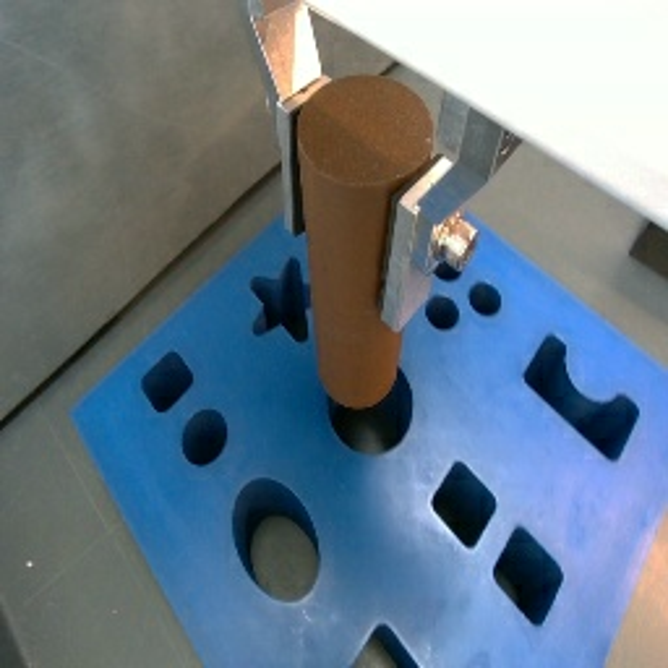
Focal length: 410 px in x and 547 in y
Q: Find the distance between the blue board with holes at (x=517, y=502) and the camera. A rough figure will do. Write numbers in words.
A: Eighteen centimetres
